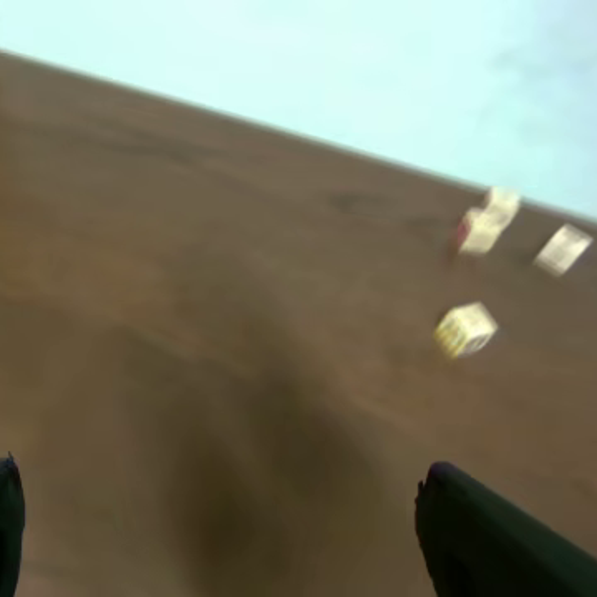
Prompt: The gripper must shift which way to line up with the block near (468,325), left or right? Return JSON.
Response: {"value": "right"}

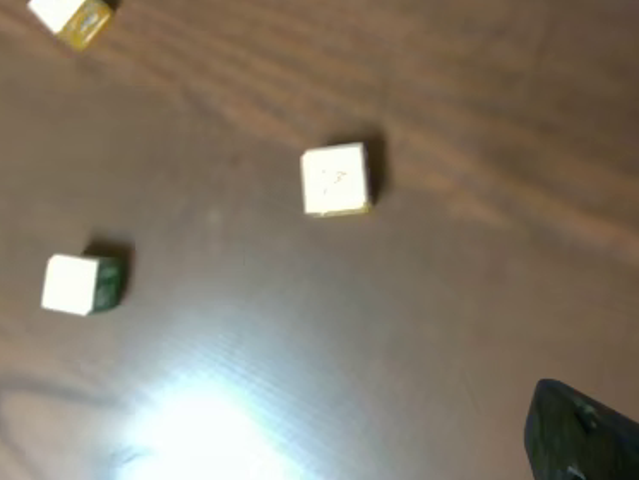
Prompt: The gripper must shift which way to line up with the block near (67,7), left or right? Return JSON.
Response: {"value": "left"}

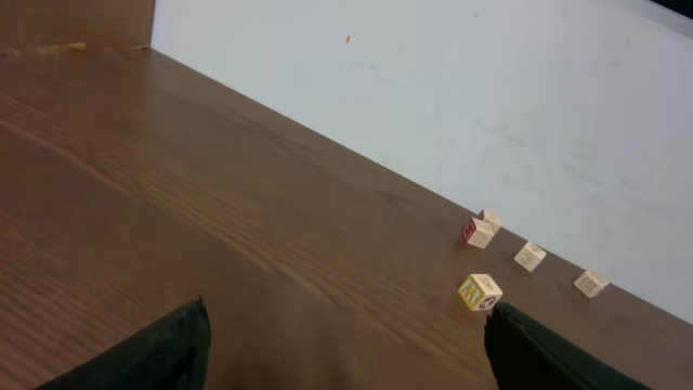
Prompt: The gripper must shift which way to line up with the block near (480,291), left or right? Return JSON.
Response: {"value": "right"}

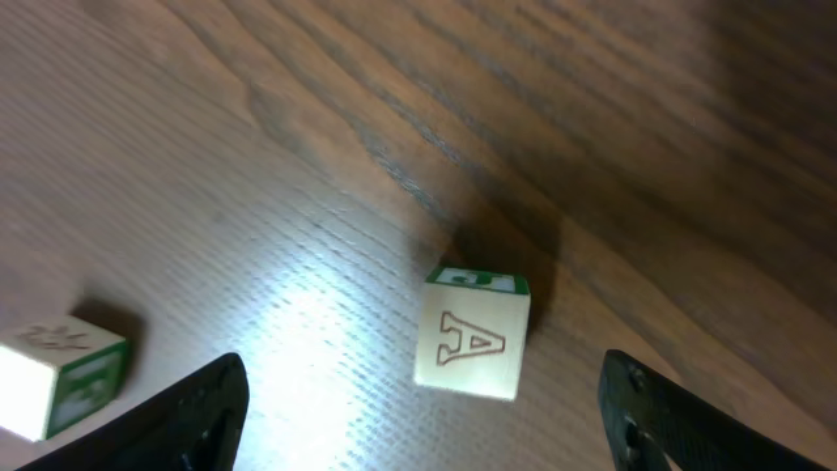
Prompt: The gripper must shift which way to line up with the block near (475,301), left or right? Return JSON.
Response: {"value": "right"}

